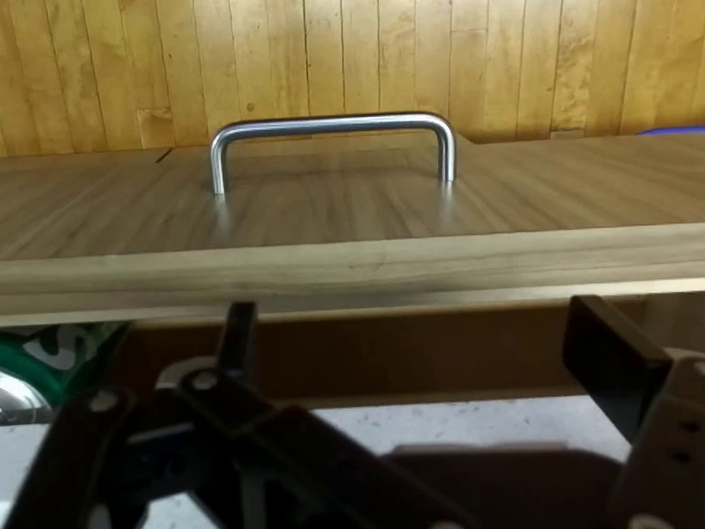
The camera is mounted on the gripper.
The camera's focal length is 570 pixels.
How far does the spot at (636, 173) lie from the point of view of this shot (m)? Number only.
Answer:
0.261
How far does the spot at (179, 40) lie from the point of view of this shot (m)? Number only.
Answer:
0.896
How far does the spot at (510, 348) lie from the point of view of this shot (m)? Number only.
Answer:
0.307
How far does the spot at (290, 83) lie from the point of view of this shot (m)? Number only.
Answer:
0.934
